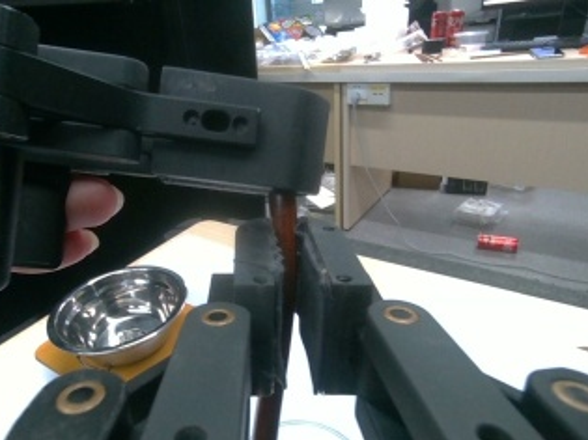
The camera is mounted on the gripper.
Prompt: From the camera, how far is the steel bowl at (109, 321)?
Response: It's roughly 44.3 centimetres from the lens.

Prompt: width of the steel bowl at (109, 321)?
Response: Somewhere near 12.7 centimetres.

